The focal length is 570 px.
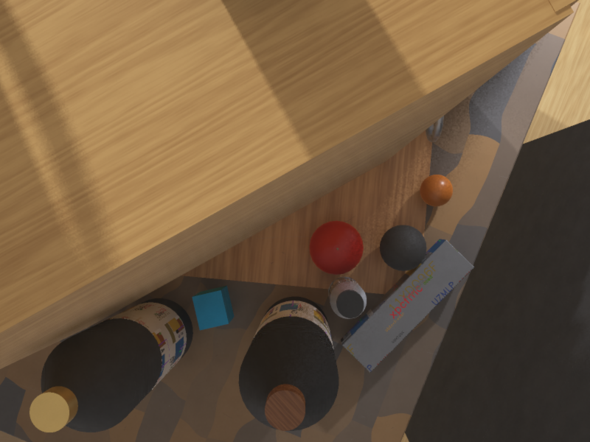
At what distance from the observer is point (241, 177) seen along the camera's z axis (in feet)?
0.712

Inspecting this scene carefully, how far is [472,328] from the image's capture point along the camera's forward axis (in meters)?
1.299

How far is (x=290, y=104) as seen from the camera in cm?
21.7

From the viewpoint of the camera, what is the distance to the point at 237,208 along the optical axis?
0.250 metres

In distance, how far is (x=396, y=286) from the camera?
2.323 ft

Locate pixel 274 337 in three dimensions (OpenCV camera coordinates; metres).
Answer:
(-0.018, 0.101, 0.491)

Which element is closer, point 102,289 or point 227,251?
point 102,289

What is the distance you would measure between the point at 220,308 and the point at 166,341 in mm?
93

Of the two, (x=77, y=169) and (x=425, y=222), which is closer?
(x=77, y=169)

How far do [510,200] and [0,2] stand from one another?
133.8 centimetres

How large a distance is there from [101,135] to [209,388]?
57.2cm

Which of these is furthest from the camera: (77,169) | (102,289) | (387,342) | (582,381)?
(582,381)

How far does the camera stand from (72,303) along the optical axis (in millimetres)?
264

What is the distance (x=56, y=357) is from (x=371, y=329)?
361mm

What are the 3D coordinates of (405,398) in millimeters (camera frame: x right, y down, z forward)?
(141, 227, 725)

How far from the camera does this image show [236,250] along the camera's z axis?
73.1cm

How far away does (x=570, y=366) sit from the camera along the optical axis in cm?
83.9

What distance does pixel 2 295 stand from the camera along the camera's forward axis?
219 millimetres

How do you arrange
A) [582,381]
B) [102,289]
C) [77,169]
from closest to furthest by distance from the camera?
[77,169], [102,289], [582,381]

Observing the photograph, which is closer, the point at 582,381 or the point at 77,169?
the point at 77,169

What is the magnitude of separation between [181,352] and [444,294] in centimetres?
32.4

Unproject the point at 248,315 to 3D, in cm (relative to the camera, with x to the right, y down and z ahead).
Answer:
(-5.9, 12.2, 73.0)

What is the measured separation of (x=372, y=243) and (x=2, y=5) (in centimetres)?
56.1
